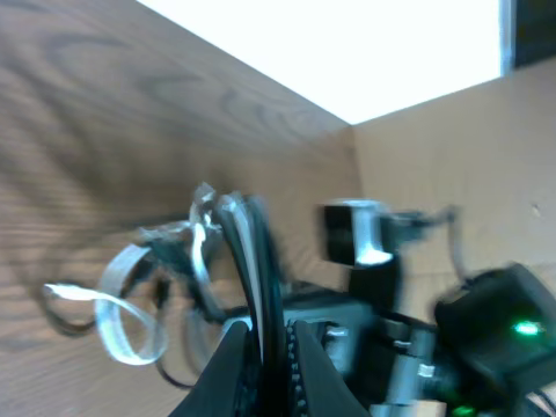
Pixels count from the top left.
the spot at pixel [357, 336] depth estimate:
8.9 inches
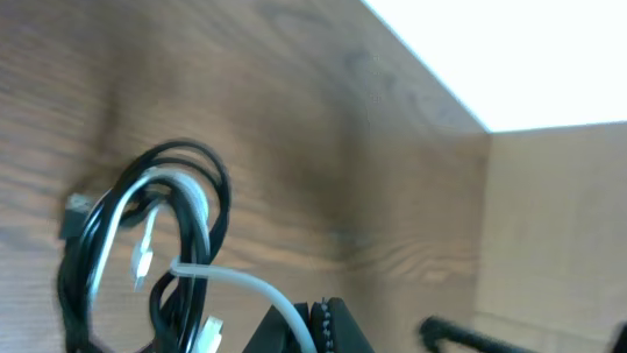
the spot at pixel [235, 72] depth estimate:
13.6 inches
